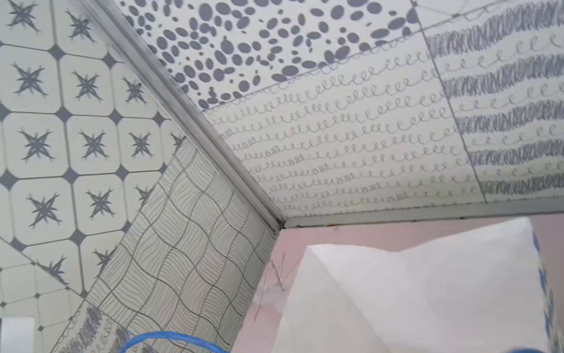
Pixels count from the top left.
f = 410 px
### How far is point column 104, row 311 from me, looking through this camera? (in centimetres)
56.4

### How far is point column 215, row 205 from me, looking through this camera? (in centimetres)
76.6

### How far is point column 304, row 16 from me, looking through this camera? (in centimetres)
53.2

